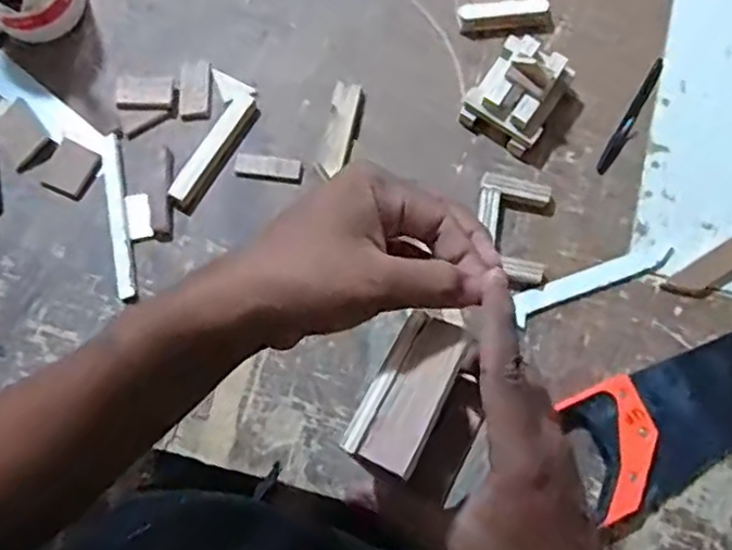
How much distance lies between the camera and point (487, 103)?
0.709 meters

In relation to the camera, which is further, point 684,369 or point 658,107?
point 658,107

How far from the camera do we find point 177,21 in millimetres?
763

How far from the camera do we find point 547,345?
0.683 m

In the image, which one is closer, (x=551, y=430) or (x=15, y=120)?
(x=551, y=430)

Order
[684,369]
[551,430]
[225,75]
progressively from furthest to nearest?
[225,75], [684,369], [551,430]

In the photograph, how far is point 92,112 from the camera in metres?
0.732

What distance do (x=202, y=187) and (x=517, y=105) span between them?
12.76 inches

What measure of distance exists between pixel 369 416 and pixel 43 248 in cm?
50.7

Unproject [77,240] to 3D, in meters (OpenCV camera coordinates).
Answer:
(-0.287, -0.034, 0.703)

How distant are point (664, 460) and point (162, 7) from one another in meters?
0.688

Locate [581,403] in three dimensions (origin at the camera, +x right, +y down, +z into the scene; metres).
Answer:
(0.199, 0.119, 0.651)

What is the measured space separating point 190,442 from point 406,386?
39.9 centimetres

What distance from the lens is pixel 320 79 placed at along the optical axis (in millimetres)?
742

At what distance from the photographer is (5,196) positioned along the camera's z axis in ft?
2.340

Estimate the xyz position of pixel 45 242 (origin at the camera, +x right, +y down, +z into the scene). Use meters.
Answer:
(-0.320, -0.032, 0.704)

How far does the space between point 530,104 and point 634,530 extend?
0.410 meters

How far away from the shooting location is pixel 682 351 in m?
0.670

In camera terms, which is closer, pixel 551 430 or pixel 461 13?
pixel 551 430

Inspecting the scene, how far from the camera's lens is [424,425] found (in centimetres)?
31.7

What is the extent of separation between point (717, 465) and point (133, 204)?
24.11 inches

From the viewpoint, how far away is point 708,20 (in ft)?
2.509

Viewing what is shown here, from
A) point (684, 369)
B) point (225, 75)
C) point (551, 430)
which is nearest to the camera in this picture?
point (551, 430)
